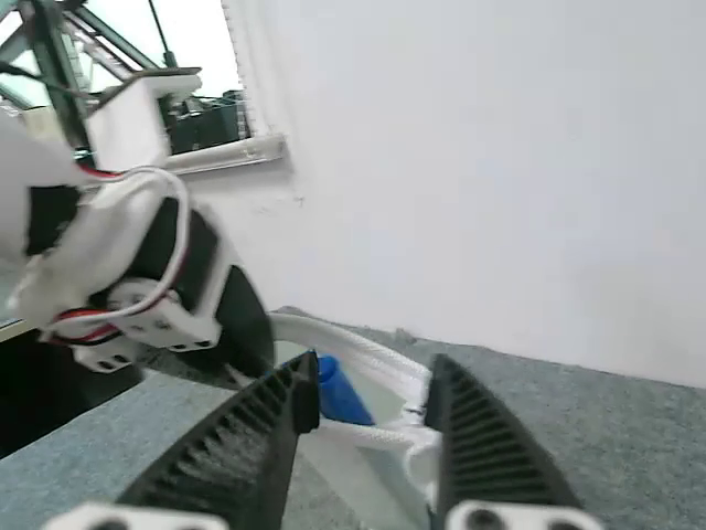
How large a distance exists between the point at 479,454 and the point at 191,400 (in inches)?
21.97

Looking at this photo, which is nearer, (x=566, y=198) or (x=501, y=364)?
(x=566, y=198)

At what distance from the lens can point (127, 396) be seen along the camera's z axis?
2.052 ft

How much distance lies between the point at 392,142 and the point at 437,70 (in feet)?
0.30

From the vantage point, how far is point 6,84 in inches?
63.66

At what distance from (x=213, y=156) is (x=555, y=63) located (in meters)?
0.47

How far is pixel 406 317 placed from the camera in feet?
2.05

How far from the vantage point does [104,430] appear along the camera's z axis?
56.4 centimetres

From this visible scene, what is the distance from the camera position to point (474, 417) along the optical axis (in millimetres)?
98

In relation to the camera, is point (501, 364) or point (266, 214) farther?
point (266, 214)

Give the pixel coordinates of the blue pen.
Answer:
(337, 391)

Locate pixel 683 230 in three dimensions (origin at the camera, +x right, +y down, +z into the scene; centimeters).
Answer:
(25.4, -2.8, 39.7)

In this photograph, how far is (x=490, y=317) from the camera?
546mm

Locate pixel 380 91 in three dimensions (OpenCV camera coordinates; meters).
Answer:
(0.017, -0.186, 0.532)

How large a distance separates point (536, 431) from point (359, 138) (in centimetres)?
35.6

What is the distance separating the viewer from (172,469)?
83 mm

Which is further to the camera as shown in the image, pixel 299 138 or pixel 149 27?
pixel 149 27

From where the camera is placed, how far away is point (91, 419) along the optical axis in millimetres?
592
